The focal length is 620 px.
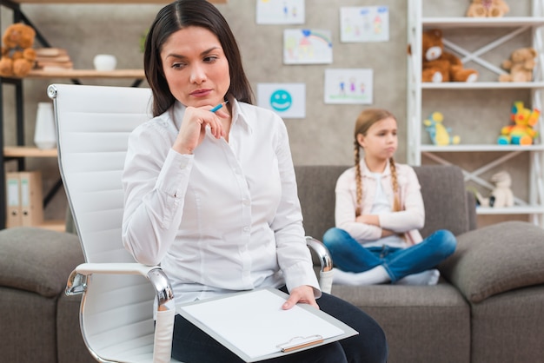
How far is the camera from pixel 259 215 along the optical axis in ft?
4.63

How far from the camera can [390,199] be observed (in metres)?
2.45

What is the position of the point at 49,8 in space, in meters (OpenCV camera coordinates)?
(-1.45, -1.13, 4.01)

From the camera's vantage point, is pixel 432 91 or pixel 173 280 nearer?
pixel 173 280

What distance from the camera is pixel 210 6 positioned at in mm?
1353

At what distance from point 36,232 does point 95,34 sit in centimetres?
215

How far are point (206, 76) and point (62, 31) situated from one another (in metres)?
3.07

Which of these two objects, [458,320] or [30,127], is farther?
[30,127]

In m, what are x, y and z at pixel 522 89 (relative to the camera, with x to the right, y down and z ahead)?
(1.63, -0.60, 4.02)

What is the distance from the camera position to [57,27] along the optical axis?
158 inches

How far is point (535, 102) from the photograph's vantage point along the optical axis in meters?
3.93

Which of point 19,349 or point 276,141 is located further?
point 19,349

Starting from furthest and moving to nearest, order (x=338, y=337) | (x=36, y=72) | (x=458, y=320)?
(x=36, y=72)
(x=458, y=320)
(x=338, y=337)

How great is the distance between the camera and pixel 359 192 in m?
2.42

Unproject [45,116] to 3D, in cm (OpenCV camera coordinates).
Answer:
(-139, -40, 380)

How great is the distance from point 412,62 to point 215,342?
3055 millimetres

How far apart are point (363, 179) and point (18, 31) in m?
2.33

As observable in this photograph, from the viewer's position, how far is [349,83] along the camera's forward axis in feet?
13.3

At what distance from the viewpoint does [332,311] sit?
136cm

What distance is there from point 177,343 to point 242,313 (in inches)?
6.2

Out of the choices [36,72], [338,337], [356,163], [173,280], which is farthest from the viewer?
[36,72]

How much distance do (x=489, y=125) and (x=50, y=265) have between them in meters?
3.02

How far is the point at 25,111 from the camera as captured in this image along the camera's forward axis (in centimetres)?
407
